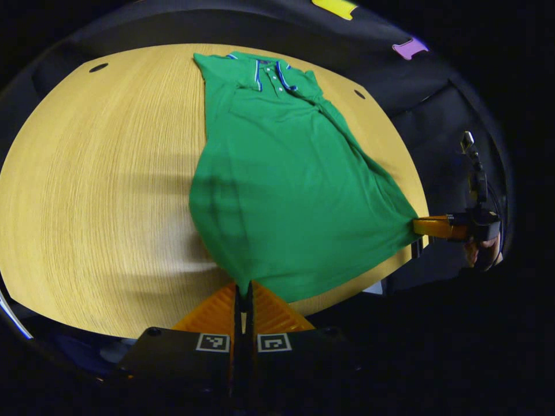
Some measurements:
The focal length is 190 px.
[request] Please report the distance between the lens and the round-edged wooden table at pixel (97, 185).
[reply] Approximately 0.133 metres
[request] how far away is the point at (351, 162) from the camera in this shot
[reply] Approximately 0.297 metres
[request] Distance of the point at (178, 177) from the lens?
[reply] Approximately 0.182 metres
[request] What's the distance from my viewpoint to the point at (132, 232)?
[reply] Approximately 0.145 metres
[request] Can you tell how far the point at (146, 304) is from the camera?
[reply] Approximately 0.132 metres
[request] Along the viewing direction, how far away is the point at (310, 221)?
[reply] Approximately 0.233 metres
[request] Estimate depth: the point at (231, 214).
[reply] Approximately 0.195 metres
